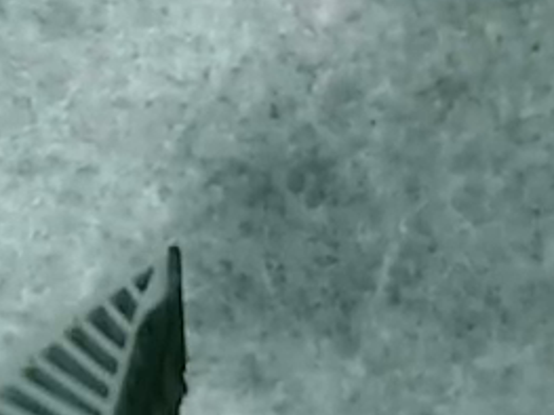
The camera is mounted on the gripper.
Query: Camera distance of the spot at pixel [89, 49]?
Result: 12.2 cm
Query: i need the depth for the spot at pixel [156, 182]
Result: 12.8 cm
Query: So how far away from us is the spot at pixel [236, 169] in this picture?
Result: 12.8 cm
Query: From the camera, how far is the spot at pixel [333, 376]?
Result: 14.0 cm
